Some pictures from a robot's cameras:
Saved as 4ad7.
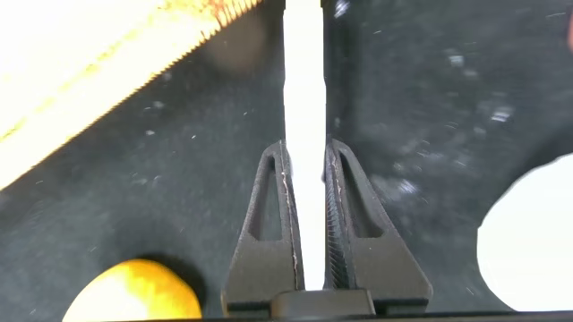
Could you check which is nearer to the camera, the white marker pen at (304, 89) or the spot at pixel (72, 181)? The white marker pen at (304, 89)
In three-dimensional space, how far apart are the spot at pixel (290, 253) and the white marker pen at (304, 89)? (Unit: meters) 0.063 metres
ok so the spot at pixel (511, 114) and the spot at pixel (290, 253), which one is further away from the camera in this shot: The spot at pixel (511, 114)
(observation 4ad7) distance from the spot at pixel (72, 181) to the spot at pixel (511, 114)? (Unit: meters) 0.243 metres
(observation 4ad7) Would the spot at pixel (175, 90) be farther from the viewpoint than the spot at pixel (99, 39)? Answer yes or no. Yes
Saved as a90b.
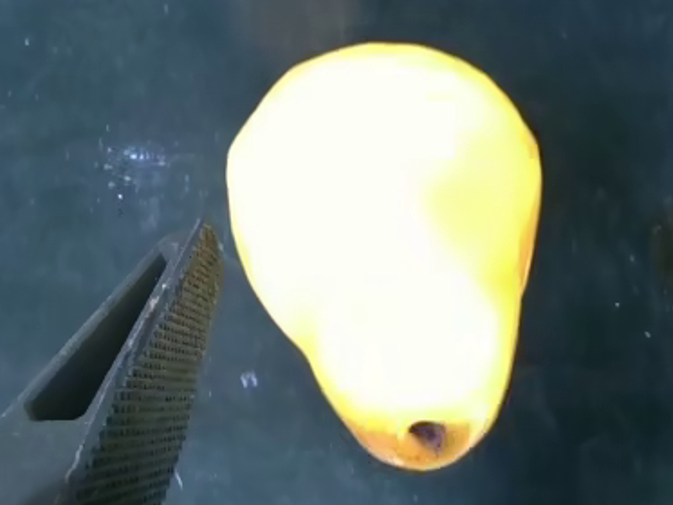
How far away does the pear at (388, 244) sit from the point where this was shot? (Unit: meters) 0.090 metres
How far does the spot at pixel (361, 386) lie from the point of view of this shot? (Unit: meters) 0.089 metres
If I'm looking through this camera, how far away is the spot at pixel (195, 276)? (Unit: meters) 0.113 metres
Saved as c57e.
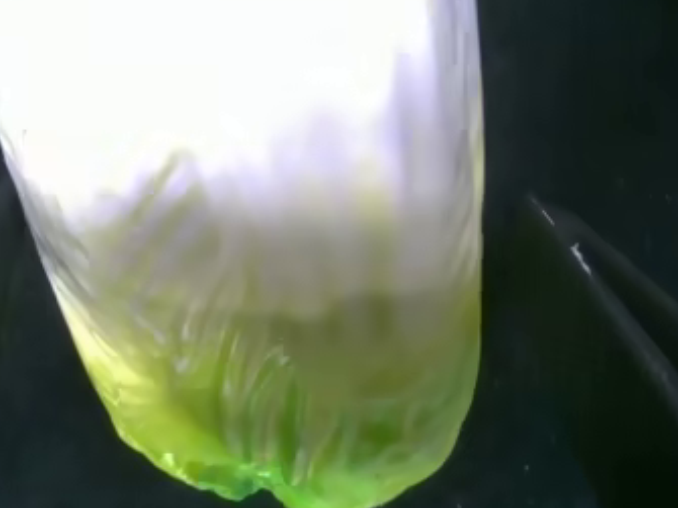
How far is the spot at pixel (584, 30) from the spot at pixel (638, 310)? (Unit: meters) 0.082 metres
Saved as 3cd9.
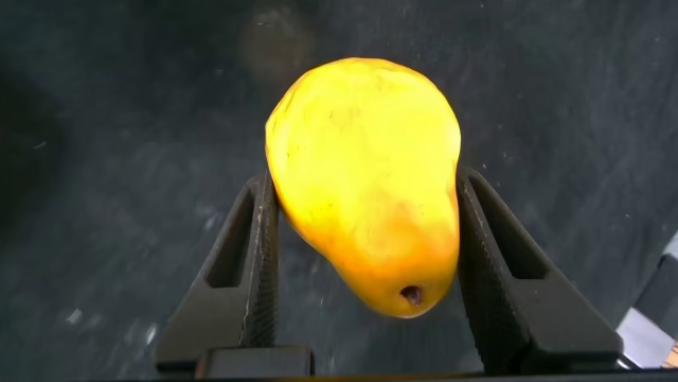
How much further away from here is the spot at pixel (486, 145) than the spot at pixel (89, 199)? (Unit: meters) 0.087 metres
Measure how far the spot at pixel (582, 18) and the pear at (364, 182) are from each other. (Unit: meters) 0.293 metres
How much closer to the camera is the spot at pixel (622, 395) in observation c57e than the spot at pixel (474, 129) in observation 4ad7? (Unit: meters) 0.044 metres
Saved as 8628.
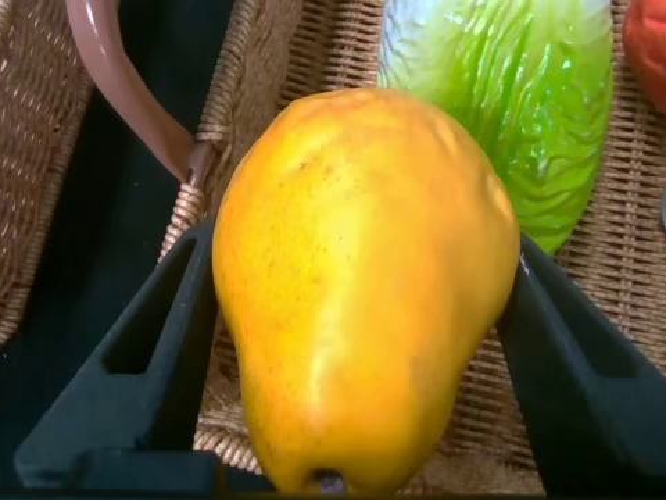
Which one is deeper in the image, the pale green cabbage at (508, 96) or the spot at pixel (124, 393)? The pale green cabbage at (508, 96)
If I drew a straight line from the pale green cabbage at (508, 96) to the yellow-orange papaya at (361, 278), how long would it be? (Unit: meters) 0.116 metres
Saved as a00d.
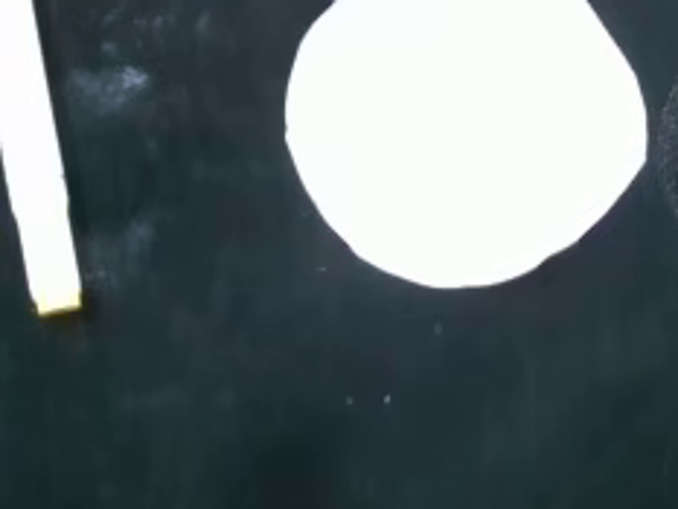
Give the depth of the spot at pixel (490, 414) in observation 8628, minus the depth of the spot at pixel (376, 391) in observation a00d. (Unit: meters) -0.087 metres
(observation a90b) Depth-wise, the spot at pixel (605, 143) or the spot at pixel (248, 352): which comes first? The spot at pixel (605, 143)
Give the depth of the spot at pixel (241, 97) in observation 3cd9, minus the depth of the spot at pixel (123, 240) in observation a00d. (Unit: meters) -0.091 metres
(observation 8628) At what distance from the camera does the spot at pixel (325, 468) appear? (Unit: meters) 0.068 metres
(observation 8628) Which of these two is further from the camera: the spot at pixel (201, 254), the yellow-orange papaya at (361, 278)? The spot at pixel (201, 254)
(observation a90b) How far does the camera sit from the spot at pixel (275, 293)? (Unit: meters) 0.106 metres
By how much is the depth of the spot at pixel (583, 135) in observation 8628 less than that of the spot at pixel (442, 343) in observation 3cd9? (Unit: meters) 0.099 metres
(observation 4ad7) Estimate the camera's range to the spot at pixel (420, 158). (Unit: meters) 0.149 metres
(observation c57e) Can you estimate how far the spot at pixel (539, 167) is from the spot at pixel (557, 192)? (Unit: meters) 0.010 metres
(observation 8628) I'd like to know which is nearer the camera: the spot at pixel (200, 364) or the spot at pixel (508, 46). The spot at pixel (200, 364)
